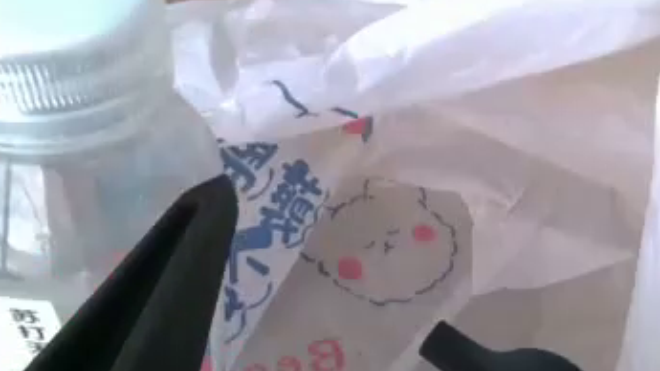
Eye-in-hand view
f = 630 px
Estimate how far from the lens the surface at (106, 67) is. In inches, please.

roughly 4.1 in

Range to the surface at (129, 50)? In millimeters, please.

roughly 106 mm

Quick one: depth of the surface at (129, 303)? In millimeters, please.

roughly 93 mm

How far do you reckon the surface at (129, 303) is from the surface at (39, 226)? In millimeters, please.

roughly 35 mm

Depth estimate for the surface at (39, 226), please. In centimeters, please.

roughly 11.8 cm

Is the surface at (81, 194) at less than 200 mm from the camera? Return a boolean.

true

